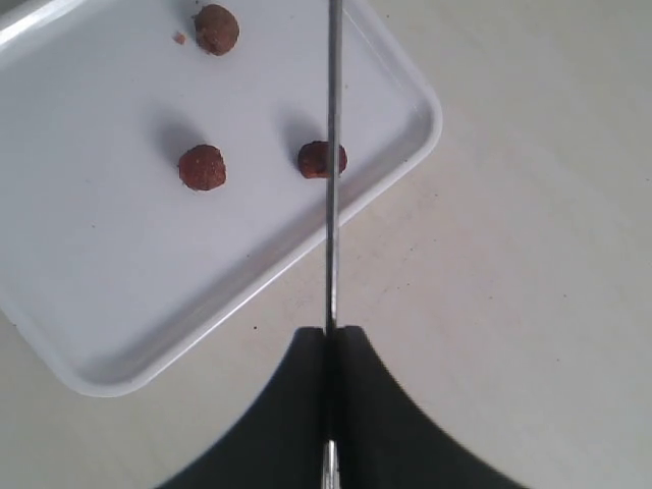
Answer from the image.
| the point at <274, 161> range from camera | 294 mm. |
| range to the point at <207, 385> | 274 mm. |
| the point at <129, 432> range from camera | 264 mm. |
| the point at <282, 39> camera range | 303 mm. |
